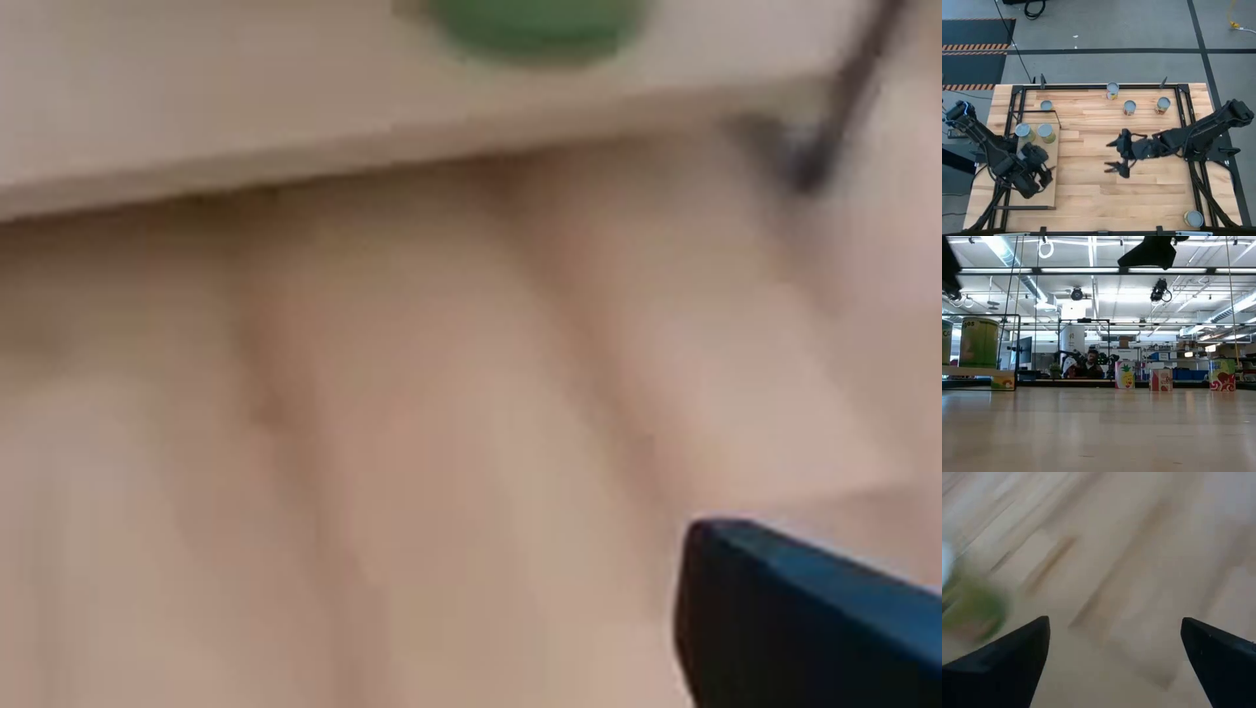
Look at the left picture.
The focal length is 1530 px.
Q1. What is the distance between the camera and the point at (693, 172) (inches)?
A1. About 18.3 inches.

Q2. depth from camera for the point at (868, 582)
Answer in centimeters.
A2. About 10.3 centimeters.

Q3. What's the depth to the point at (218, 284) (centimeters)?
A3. About 41.5 centimeters.

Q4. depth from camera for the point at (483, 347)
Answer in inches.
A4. About 16.3 inches.

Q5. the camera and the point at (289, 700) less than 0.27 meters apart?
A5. Nope.

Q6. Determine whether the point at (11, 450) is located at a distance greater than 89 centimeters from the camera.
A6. Nope.

